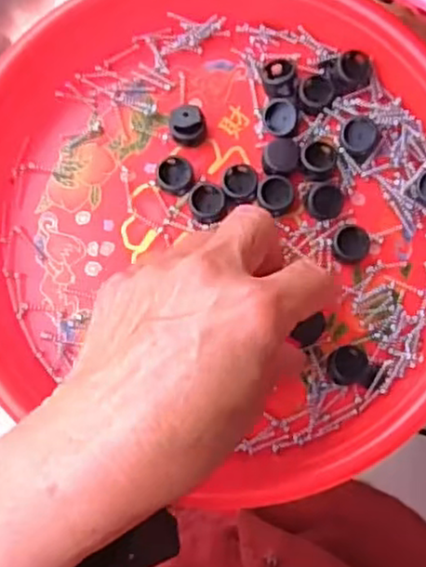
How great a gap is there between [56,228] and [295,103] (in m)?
0.126

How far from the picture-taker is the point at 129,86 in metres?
0.338

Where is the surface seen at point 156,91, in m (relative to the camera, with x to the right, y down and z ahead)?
(-0.027, -0.092, 0.339)

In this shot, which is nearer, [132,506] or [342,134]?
[132,506]

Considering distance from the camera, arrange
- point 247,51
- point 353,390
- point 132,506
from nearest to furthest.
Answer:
point 132,506 < point 353,390 < point 247,51

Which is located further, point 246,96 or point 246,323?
point 246,96

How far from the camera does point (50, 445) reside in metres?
0.219

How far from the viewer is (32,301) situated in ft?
1.064

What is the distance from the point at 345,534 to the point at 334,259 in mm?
268

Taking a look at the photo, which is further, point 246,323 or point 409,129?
point 409,129

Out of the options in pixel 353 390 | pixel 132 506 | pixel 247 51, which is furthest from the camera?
pixel 247 51

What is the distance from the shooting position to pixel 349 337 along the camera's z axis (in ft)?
1.031

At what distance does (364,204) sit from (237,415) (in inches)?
5.61

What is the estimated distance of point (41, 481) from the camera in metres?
0.213

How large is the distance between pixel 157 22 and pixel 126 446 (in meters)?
0.216

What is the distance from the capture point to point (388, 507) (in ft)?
1.641

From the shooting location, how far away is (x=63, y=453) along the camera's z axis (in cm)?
21.6

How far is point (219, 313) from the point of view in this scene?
22.9 cm

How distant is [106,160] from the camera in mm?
335

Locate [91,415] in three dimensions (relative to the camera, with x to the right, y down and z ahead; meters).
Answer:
(-0.039, 0.042, 0.221)

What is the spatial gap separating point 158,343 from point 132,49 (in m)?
0.176

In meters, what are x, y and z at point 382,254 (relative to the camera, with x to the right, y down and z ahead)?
(0.080, -0.014, 0.322)

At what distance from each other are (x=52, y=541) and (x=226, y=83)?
225 mm
